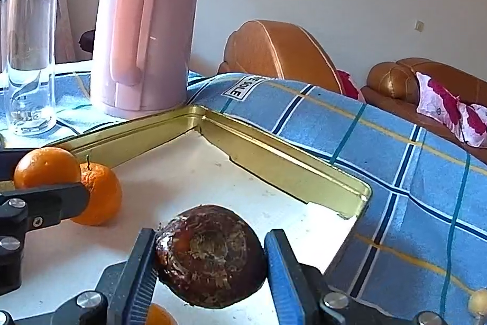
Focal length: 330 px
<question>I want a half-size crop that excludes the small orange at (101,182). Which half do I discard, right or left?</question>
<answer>left</answer>
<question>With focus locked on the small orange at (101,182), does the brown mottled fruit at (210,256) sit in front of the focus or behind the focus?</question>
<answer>in front of the focus</answer>
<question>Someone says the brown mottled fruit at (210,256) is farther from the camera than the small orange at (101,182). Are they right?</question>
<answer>no</answer>
